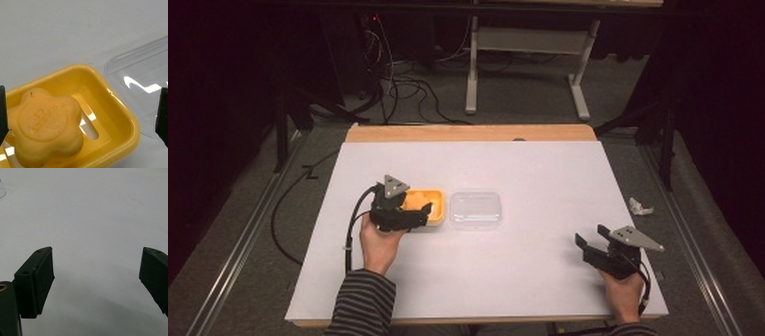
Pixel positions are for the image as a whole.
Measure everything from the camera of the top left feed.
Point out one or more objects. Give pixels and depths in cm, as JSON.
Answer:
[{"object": "orange flower-shaped soap", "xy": [46, 126], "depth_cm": 15.0}]

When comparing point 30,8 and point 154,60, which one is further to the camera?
point 30,8

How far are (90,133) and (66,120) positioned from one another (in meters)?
0.046

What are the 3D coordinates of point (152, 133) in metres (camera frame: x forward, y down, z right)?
(0.206, 0.047, 0.063)

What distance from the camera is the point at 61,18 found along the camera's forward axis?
29.9 cm

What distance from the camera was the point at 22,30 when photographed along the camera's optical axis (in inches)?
10.93

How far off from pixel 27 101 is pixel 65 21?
6.63 inches

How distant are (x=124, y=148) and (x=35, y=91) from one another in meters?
0.081

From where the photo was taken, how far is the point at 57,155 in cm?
14.6

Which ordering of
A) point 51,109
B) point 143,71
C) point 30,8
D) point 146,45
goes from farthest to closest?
point 30,8
point 146,45
point 143,71
point 51,109

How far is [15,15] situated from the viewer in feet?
0.969

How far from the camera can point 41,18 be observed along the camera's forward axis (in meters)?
0.295

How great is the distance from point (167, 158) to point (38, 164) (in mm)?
117

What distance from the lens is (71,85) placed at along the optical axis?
8.20 inches

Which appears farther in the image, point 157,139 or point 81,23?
point 81,23

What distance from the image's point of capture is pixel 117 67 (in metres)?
0.252

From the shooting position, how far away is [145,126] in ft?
0.686

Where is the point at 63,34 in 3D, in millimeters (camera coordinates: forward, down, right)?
(279, -65, -27)
